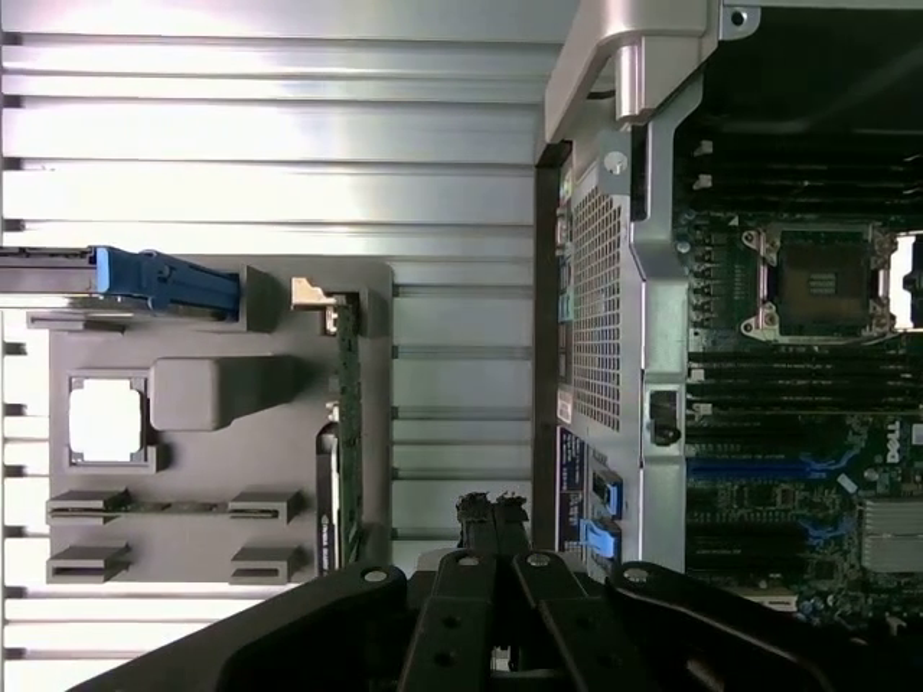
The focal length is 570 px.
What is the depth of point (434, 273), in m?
0.37
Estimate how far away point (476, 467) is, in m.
0.37
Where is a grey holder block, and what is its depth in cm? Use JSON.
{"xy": [78, 562], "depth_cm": 33.9}
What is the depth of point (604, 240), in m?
0.25
